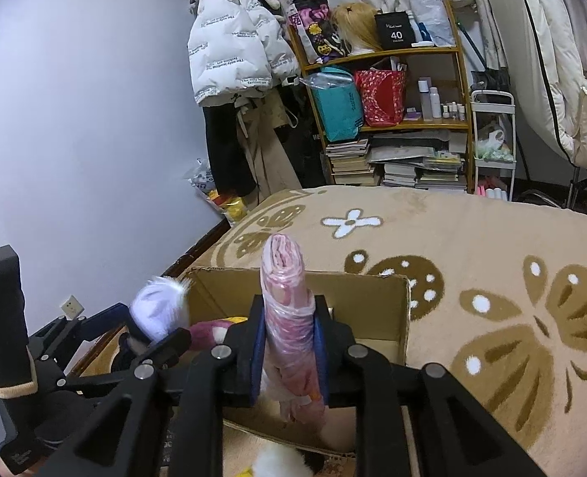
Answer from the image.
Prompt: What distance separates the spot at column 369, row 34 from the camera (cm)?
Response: 76.5 cm.

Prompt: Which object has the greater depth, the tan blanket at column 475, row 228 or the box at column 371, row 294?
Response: The tan blanket.

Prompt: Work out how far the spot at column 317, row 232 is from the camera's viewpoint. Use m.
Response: 0.466 m.

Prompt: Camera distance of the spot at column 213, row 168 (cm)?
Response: 112.0 cm.

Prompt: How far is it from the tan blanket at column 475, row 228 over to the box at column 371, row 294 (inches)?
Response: 11.1 in.

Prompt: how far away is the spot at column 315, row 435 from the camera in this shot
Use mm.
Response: 194 mm.

